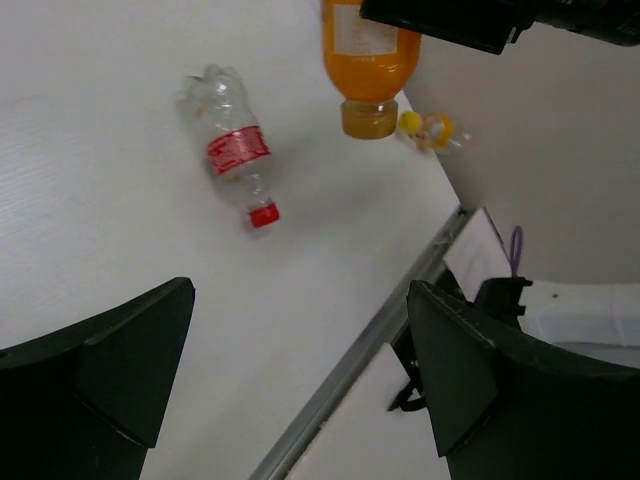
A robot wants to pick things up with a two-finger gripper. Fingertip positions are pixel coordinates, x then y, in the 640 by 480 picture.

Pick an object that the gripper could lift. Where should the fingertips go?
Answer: [[200, 156], [272, 194]]

